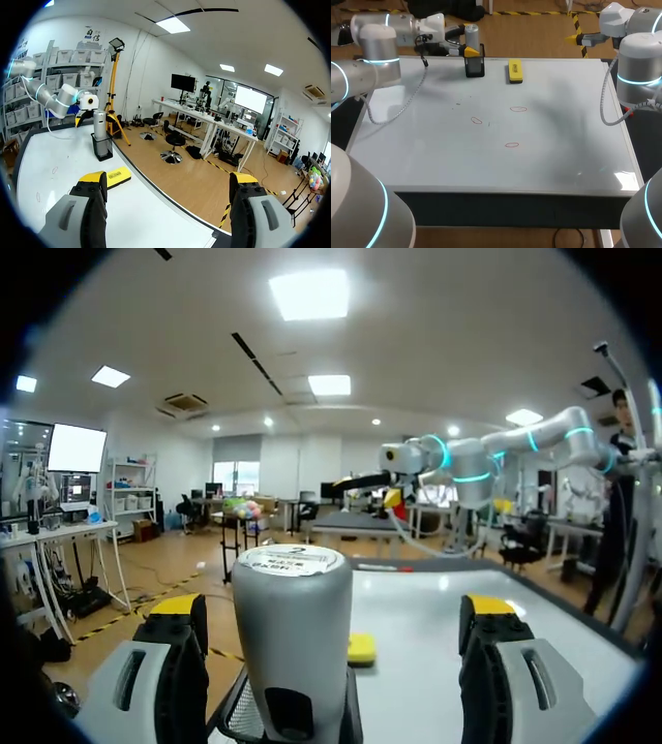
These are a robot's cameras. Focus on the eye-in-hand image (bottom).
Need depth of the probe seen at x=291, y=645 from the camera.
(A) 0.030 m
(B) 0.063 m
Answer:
B
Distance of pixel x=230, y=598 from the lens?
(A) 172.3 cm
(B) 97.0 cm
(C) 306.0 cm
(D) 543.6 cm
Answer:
A
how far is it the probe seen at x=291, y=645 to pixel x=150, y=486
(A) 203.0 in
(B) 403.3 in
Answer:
A
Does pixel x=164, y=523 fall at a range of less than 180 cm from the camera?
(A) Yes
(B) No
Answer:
B
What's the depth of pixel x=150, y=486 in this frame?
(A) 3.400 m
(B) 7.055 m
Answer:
A
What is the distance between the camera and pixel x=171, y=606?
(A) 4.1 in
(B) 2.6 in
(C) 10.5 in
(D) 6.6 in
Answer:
B
